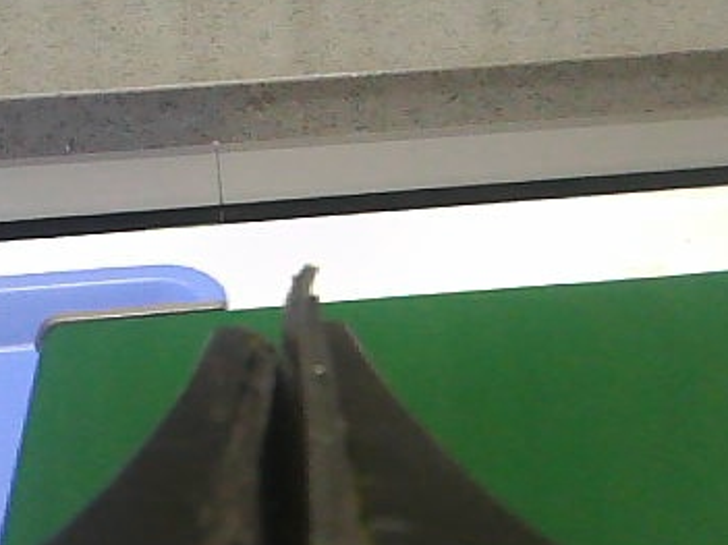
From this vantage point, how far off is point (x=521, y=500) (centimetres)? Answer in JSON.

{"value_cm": 35.5}

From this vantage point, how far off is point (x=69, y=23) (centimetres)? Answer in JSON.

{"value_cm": 63.4}

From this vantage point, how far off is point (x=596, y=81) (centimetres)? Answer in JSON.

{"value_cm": 58.9}

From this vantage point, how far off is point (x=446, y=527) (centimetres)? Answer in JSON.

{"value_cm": 7.4}

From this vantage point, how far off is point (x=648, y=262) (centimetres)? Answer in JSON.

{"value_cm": 58.4}

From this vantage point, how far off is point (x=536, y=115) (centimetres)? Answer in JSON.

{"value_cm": 60.0}

